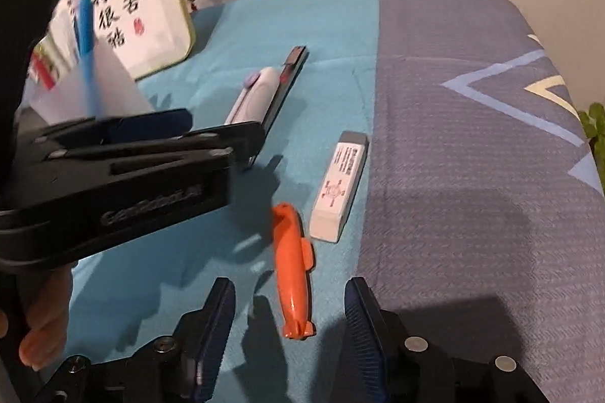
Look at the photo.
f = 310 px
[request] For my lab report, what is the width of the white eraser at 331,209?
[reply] 1.7 centimetres
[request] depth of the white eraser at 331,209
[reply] 15.0 centimetres
